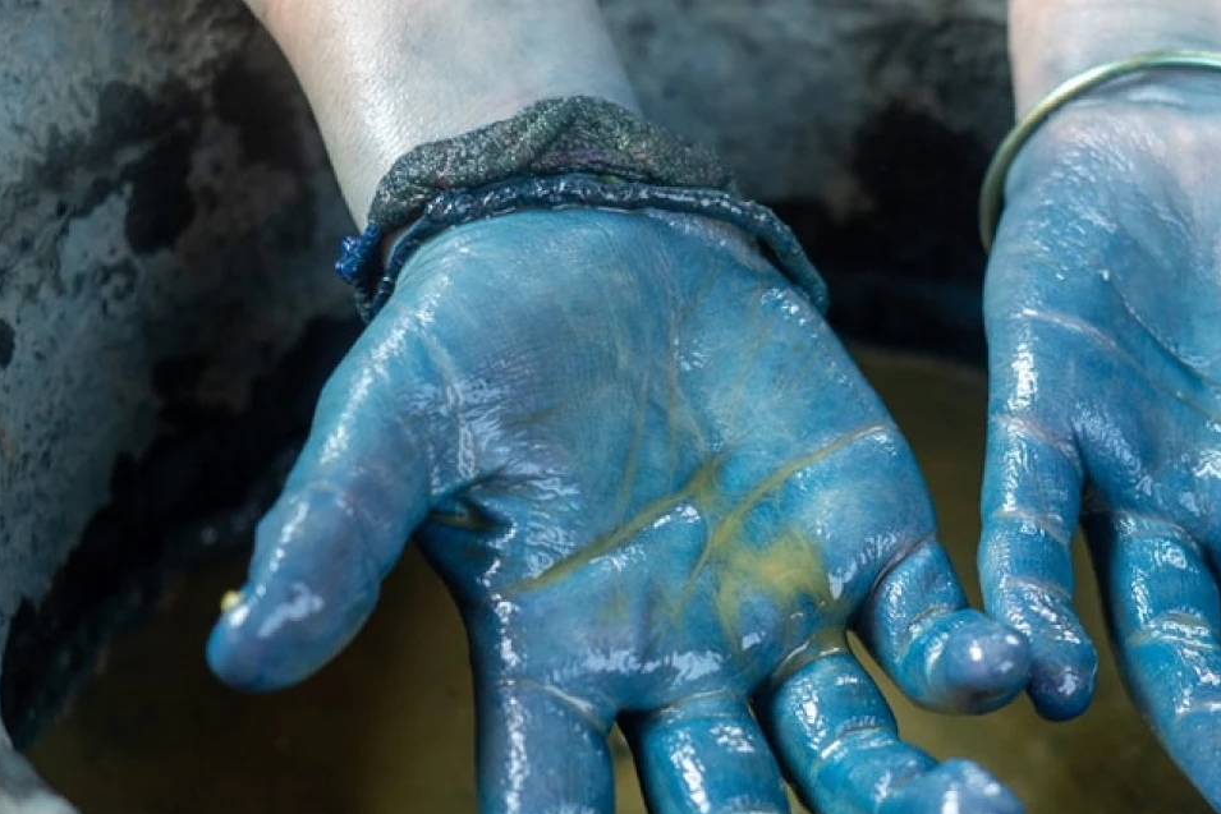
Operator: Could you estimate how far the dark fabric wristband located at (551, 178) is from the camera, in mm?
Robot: Maybe 482 mm.
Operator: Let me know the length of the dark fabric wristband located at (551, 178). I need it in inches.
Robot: Somewhere around 2.9 in.
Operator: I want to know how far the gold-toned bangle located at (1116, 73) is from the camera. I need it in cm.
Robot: Estimated at 54.5 cm.
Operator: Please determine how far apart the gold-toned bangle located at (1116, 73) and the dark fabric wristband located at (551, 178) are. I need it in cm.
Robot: They're about 13.2 cm apart.
